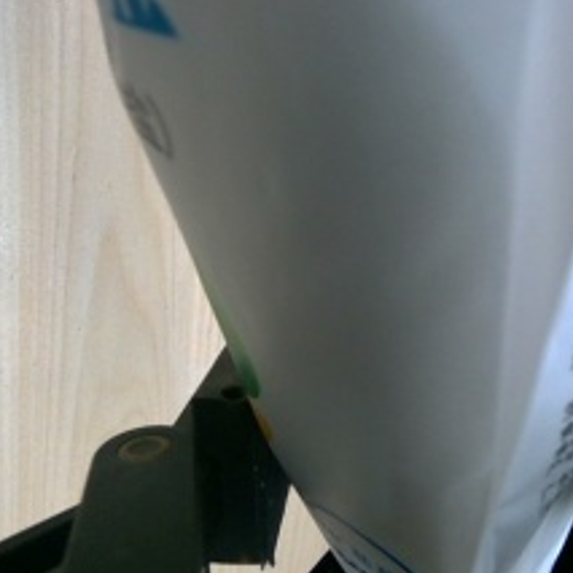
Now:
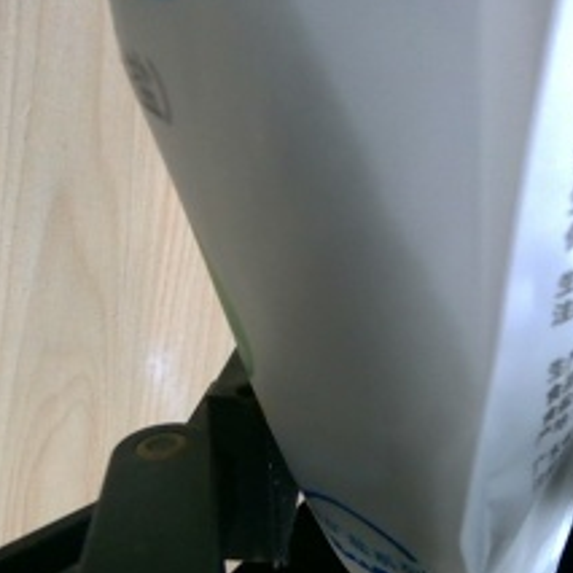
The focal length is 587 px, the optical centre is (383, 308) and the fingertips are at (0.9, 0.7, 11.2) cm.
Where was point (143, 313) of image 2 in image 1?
[192, 343]
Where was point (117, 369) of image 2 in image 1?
[170, 401]
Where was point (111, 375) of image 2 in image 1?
[165, 407]
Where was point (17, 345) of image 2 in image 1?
[75, 384]
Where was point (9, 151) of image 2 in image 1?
[59, 196]
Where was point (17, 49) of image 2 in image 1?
[62, 97]
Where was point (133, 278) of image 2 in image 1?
[181, 310]
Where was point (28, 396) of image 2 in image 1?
[87, 433]
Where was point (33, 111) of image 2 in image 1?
[79, 155]
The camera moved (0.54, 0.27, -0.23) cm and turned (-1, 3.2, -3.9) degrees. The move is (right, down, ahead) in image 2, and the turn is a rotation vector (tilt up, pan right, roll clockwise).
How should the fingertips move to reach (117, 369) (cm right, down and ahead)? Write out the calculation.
Match in image 1: (170, 401)
Lens distortion: small
With the camera's turn undone = (170, 401) rotated by (1, -3.2, 3.9) degrees = (127, 376)
Parallax in x = 127 − 117 = 10 px
Pixels from centre = 127 − 383 = -256 px
Depth = (focal length × move right − pixels from centre × move ahead) ÷ parallax = (587 × 0.54 − (-256) × (-0.23)) ÷ 10 = (316.98 − 58.88) ÷ 10 = 258.1 ÷ 10 = 25.8 cm
Right of the camera = (x − centre x) × depth ÷ focal length = (117 − 383) × 25.8 ÷ 587 = -11.7 cm
Down from the camera = (y − centre y) × depth ÷ focal length = (369 − 308) × 25.8 ÷ 587 = 2.7 cm
From the fingertips = (right, down, depth) − fingertips = (-11.7, 2.7, 25.8) − (0.9, 0.7, 11.2) = (-12.6, 2.0, 14.6) cm
Between the fingers? no
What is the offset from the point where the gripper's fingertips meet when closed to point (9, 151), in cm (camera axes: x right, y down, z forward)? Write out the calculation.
Match in image 1: (59, 196)
Lens distortion: small
With the camera's turn undone = (59, 196) rotated by (1, -3.2, 3.9) degrees = (23, 158)
Parallax in x = 23 − 9 = 14 px
Pixels from centre = 23 − 383 = -360 px
Depth = (focal length × move right − pixels from centre × move ahead) ÷ parallax = (587 × 0.54 − (-360) × (-0.23)) ÷ 14 = (316.98 − 82.8) ÷ 14 = 234.18 ÷ 14 = 16.7 cm
Right of the camera ≈ -10.8 cm
Down from the camera ≈ -4.5 cm
From the fingertips = (right, down, depth) − fingertips = (-10.8, -4.5, 16.7) − (0.9, 0.7, 11.2) = (-11.7, -5.2, 5.5) cm
Between the fingers? no
